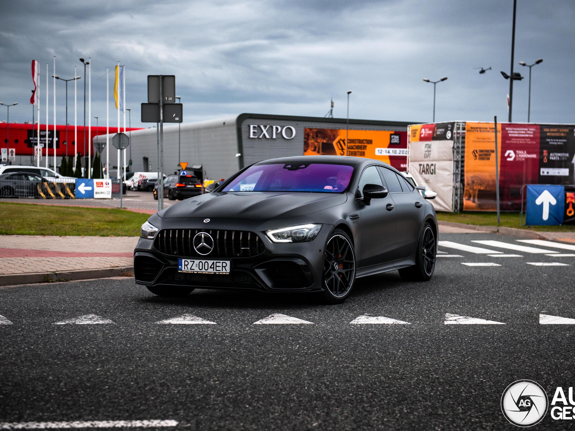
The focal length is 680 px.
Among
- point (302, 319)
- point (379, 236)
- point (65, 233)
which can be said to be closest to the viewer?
point (302, 319)

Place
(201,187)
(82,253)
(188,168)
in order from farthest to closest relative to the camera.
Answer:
(188,168) → (201,187) → (82,253)

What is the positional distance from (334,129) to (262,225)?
174 ft

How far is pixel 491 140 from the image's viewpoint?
26117 millimetres

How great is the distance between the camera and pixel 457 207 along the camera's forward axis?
26.0m

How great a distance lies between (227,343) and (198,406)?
145cm

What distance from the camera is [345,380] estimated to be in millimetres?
4082

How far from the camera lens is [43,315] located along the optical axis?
6.09 meters

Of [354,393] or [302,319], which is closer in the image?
[354,393]

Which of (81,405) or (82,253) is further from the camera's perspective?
(82,253)

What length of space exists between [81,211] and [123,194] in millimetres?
21866

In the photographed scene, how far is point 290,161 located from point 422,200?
2139mm

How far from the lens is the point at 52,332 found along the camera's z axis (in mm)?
5345

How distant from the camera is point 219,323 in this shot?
228 inches

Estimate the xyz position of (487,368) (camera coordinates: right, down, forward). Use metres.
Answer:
(1.32, 1.01, 4.45)

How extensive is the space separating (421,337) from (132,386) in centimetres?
245

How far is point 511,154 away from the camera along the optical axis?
26.4 meters

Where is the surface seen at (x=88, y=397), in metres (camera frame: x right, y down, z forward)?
(-1.08, 0.99, 3.70)

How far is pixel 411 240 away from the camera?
8.48m

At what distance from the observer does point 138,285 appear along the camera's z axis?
8.15 m

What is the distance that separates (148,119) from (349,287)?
661 centimetres

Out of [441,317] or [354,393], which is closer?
[354,393]

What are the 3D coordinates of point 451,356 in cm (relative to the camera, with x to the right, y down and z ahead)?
(116, 99, 477)
